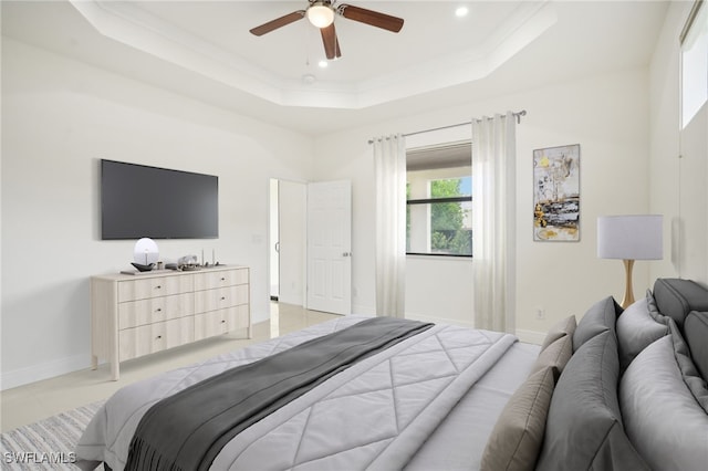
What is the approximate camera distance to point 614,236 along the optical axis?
2.46 meters

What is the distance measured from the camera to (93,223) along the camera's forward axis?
133 inches

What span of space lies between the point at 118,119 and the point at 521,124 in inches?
160

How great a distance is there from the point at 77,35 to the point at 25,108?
2.42ft

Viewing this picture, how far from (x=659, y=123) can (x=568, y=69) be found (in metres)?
0.97

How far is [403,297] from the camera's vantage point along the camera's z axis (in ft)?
15.4

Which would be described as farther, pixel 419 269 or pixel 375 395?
pixel 419 269

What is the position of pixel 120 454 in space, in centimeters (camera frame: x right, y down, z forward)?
(-85, 80, 135)

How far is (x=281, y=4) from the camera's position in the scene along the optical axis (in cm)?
288

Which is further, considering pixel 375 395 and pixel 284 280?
pixel 284 280

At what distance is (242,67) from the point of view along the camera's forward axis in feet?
12.7

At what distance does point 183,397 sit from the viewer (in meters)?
1.35

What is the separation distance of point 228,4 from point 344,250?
327cm

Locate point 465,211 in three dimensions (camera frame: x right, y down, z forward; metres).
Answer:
(1.39, -0.30, 4.65)

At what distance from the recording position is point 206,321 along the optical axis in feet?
12.4

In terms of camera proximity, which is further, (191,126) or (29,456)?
(191,126)

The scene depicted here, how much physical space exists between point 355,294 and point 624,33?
160 inches

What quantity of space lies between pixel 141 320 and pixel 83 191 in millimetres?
1264

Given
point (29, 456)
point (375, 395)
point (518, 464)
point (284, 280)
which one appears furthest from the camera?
point (284, 280)

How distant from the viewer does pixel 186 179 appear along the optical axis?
408 centimetres

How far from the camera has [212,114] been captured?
4.38 m

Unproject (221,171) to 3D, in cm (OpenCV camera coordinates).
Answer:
(-160, -77, 448)

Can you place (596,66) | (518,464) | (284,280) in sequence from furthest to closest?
(284,280) > (596,66) > (518,464)
